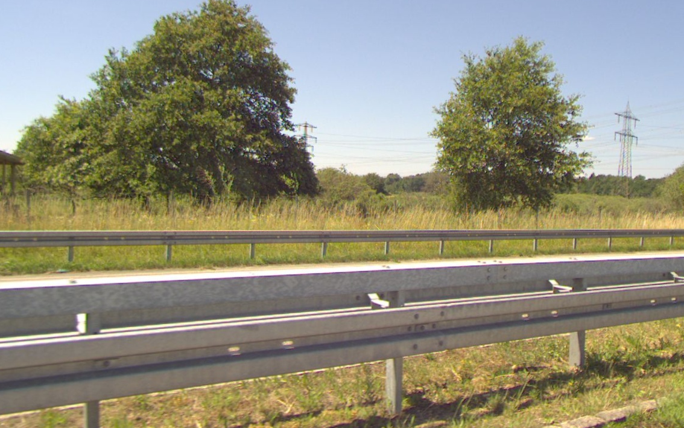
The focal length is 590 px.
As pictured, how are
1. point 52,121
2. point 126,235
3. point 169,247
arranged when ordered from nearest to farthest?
point 126,235 < point 169,247 < point 52,121

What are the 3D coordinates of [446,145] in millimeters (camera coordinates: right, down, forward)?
(5373, -3394, 30316)

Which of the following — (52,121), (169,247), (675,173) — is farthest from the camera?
(675,173)

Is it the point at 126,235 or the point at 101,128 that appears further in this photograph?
the point at 101,128

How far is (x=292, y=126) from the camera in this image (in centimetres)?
3945

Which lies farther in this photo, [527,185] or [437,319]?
[527,185]

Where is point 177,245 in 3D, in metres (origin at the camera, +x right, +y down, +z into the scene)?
(-4.07, 0.75, 14.84)

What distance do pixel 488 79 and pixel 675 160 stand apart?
35.5 metres

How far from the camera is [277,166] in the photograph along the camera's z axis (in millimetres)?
35595

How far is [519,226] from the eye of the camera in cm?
1904

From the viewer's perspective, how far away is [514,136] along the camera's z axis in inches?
1375

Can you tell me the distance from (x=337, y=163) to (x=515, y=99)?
43.0 m

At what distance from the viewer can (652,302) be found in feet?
17.6

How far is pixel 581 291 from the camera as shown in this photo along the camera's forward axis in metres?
4.76

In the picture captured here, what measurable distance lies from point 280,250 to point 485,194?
17.9 meters

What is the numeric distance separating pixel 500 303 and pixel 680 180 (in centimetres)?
5669

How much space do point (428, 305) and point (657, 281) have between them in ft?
12.1

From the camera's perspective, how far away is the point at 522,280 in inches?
214

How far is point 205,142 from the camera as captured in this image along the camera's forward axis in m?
31.3

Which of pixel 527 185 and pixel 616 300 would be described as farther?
pixel 527 185

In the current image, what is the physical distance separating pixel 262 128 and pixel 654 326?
29.6 m

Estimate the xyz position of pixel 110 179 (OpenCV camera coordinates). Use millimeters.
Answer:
(-14595, -2100, 37814)

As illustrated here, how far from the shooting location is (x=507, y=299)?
4.32 meters
